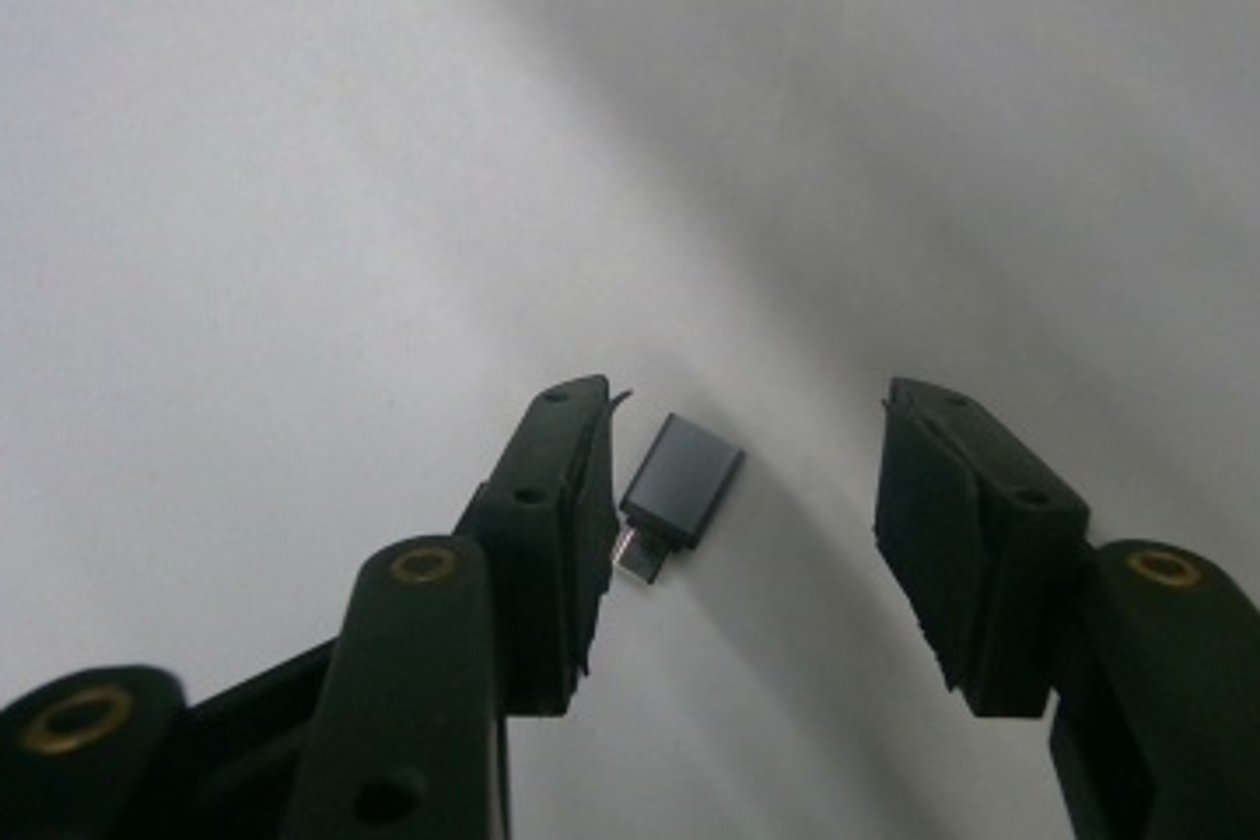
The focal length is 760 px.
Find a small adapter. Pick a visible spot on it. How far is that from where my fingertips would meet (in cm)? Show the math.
Where the fingertips would meet: at (748, 464), depth ≈ 11.2 cm
Small adapter: at (687, 470), depth ≈ 12.5 cm
Forward = object depth - fingertip depth = 12.5 - 11.2 = 1.3 cm
Right of the fingertips ≈ -0.9 cm
Down from the fingertips ≈ 0.2 cm
Straight-line distance = √(forward² + right² + down²) = √(1.3² + (-0.9)² + 0.2²) = 1.6 cm
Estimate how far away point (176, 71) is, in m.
0.16
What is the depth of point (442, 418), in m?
0.14
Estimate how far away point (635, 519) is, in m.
0.12
